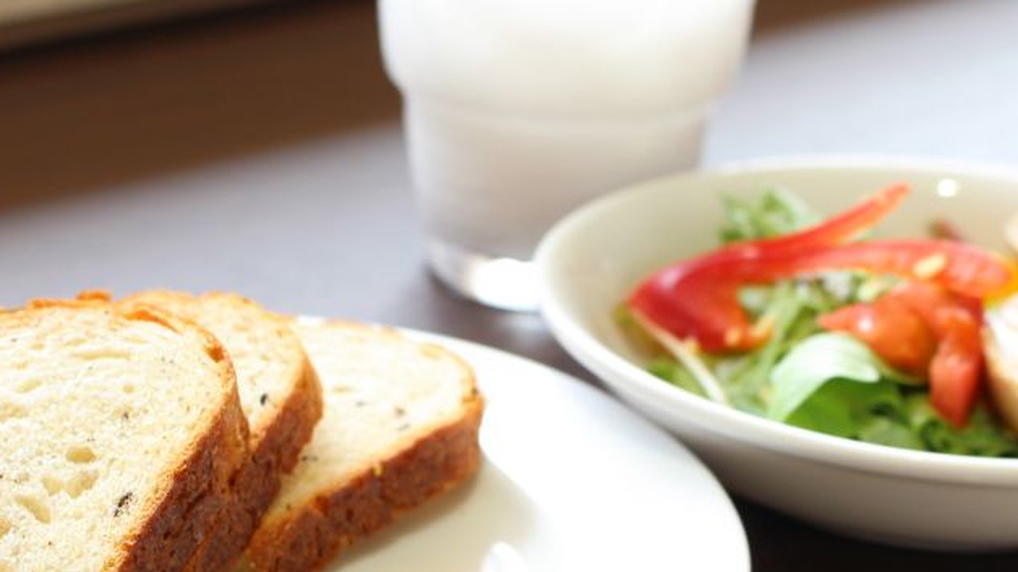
Can you tell how far the green salad at (816, 355) is from the camera in millimetres? Return JSON. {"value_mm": 531}
Using depth, how far is the surface at (44, 379) from the slice of bread at (271, 452) in millimetres? Return JSON. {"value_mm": 45}
What is the depth value of the drinking glass at (558, 15) in millimetres? Return JSON. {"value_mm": 593}
For my depth test, please say which of the surface at (738, 203) and the slice of bread at (271, 452) is the farther object. Return JSON. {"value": "surface at (738, 203)"}
how far apart the red bell pepper slice at (725, 271) and the tomato wedge at (924, 341)
Measure in millimetres. Return JSON. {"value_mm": 53}
How far away from the viewer does the tomato wedge at (924, 341) sit in millimetres? Return JSON. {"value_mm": 541}
The surface at (44, 379): less than 200 mm from camera? Return JSON. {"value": false}
